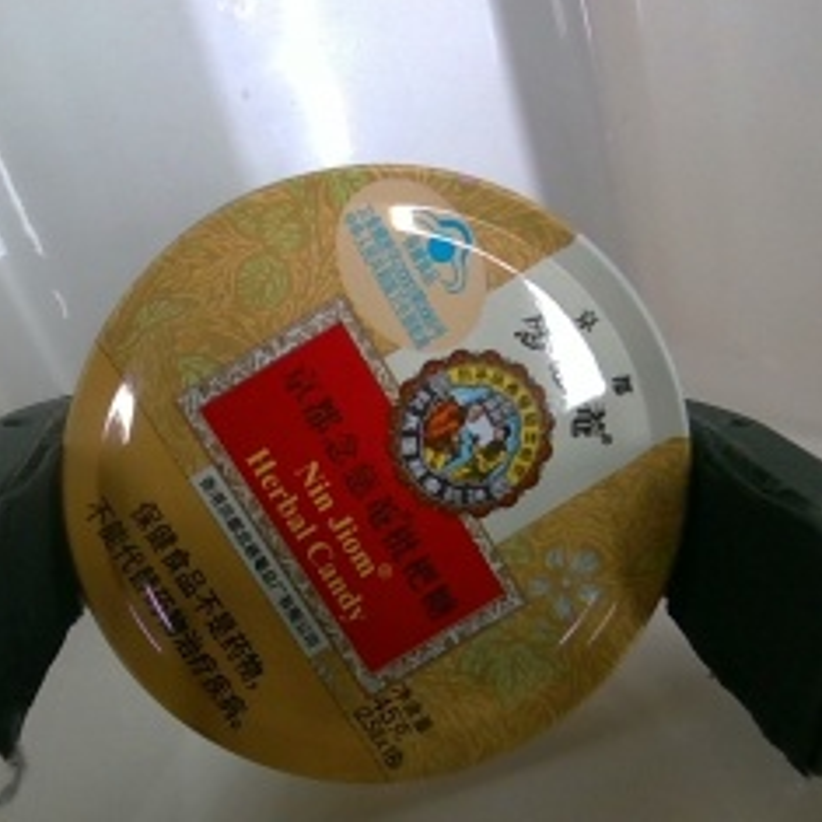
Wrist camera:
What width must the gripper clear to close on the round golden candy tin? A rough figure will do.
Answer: Close to 7 centimeters.
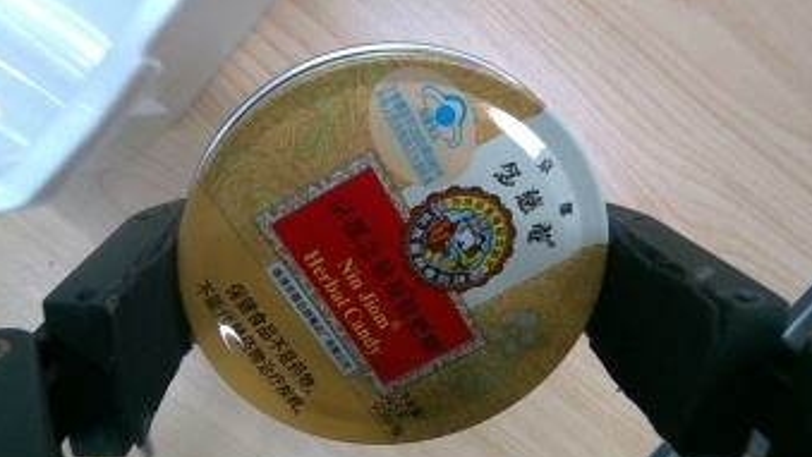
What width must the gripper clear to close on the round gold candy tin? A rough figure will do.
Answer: Close to 7 centimeters.
